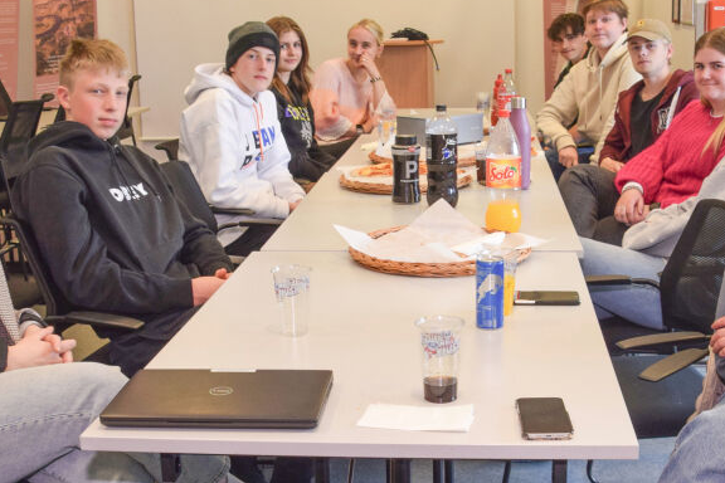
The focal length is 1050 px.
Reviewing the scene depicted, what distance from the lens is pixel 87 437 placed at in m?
1.53

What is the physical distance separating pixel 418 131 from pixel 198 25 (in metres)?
4.57

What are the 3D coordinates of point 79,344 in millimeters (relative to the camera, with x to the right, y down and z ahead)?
(-1190, 433, 4463)

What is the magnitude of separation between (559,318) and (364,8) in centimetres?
660

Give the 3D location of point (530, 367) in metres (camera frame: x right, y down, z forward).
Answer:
(0.28, 0.21, 1.76)

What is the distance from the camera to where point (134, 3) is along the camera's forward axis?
27.5 feet

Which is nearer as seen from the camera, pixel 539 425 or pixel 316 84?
pixel 539 425

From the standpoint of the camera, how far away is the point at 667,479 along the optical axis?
170cm

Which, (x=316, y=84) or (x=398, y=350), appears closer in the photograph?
(x=398, y=350)

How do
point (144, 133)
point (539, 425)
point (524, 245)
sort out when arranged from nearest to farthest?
point (539, 425), point (524, 245), point (144, 133)

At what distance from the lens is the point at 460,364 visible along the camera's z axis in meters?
1.79

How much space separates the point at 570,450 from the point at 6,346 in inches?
46.6

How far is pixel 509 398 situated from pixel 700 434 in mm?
339

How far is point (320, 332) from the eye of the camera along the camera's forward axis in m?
1.98

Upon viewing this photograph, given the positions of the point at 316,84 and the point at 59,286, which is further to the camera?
the point at 316,84

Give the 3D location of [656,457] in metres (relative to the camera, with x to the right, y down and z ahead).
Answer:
(0.89, 0.66, 3.15)

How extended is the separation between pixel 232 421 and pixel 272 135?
279cm

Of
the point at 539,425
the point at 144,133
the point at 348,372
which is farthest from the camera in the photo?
the point at 144,133

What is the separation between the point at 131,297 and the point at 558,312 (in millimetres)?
1137

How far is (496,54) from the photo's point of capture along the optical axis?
832cm

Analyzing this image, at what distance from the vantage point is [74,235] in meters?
2.60

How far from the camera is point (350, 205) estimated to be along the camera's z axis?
10.8 feet

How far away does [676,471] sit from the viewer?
5.53 feet
